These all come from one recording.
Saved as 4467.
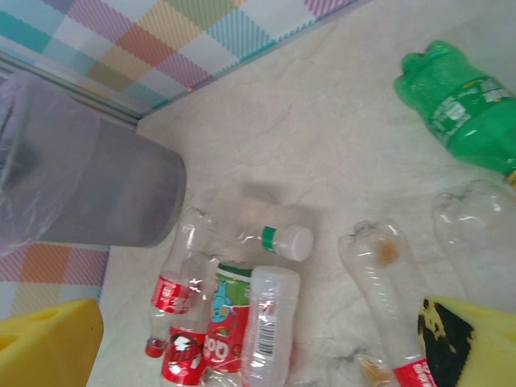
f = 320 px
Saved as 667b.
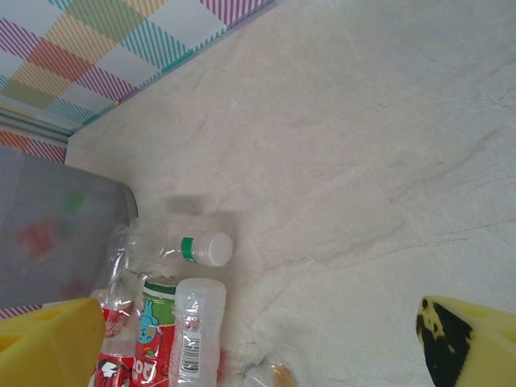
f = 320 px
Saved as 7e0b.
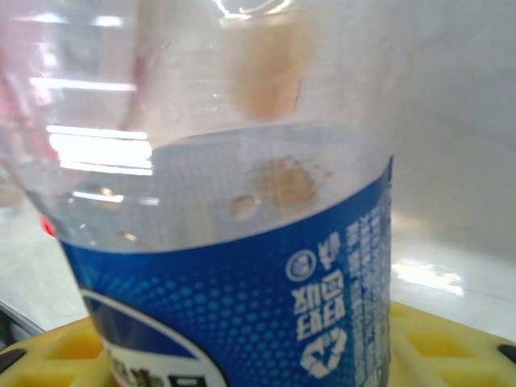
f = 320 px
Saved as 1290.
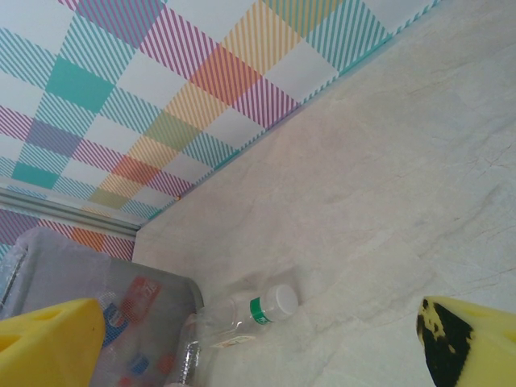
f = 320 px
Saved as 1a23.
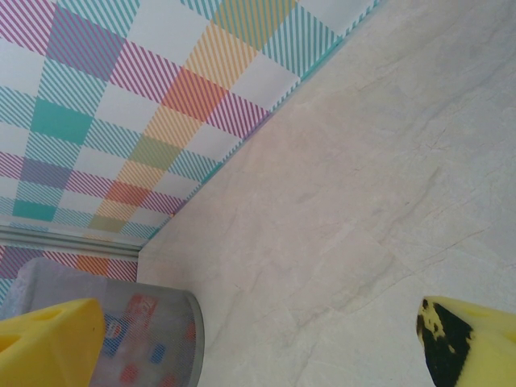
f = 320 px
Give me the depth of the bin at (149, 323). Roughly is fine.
About 53cm.
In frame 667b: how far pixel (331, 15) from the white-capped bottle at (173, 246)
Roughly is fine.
About 33cm.
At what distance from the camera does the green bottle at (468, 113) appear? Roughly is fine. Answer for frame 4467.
About 24cm.
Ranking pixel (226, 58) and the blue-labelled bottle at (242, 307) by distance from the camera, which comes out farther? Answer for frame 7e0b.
Pixel (226, 58).
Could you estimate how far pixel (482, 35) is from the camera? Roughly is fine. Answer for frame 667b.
About 26cm.
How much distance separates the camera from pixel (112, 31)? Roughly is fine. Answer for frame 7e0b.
About 17cm.
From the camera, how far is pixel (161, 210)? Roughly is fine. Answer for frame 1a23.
About 85cm.
